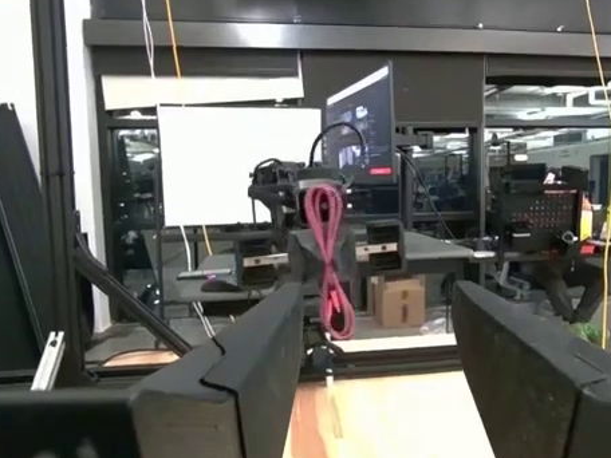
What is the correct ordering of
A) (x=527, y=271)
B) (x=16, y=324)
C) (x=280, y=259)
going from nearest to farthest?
(x=280, y=259)
(x=16, y=324)
(x=527, y=271)

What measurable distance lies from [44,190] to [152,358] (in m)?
0.34

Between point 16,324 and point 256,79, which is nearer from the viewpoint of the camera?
point 16,324

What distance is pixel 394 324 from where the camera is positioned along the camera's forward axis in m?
3.27

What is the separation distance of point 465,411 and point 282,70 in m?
3.05

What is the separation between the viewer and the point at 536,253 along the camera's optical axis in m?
2.23

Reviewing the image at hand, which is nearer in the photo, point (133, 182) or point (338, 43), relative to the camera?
point (338, 43)

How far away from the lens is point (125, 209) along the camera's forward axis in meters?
3.62

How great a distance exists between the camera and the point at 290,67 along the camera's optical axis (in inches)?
128.27

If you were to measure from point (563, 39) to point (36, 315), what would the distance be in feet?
14.23

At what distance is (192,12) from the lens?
3.19 meters

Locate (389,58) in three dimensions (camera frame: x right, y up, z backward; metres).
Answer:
(0.653, 1.327, -3.295)

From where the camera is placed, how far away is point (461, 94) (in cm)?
338.6

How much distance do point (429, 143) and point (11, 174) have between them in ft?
9.66

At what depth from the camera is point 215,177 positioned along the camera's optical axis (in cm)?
307.6

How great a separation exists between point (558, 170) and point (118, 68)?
10.085 feet

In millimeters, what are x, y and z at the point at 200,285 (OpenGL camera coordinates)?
(-265, -145, -1133)

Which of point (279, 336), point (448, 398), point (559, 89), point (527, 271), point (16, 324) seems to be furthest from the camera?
point (559, 89)

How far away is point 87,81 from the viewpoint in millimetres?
3302

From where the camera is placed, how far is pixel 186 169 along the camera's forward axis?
3072mm

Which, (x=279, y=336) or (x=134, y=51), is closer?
(x=279, y=336)

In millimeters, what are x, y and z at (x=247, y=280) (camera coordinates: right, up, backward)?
(-64, -57, -491)

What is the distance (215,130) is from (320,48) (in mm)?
1014
